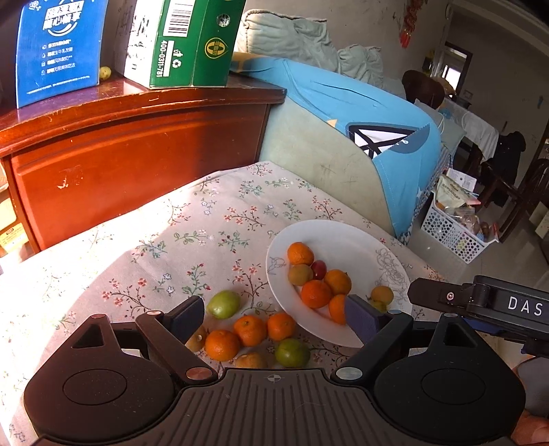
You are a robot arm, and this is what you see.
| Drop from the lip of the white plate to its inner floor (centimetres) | 1.2 |
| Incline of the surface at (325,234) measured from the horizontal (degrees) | 16 |
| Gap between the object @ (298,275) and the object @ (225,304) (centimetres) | 6.4 |
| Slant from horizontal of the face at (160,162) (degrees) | 88 |
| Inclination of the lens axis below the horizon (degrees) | 39 |
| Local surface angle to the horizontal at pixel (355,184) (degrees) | 88 |
